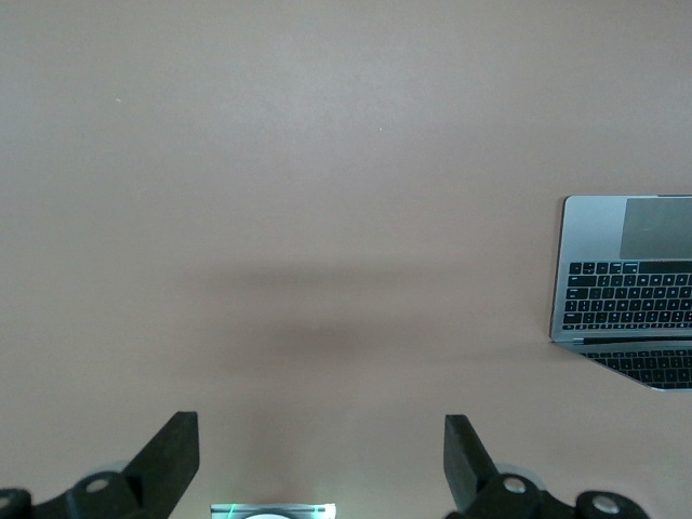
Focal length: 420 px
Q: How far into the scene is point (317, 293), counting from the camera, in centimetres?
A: 58.1 centimetres
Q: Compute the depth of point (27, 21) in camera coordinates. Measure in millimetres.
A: 496 millimetres
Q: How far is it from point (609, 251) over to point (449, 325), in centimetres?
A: 24.3 centimetres
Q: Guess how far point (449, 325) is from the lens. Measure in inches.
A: 23.5 inches
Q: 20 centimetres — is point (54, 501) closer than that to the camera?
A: yes
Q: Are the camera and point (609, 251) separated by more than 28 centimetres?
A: yes
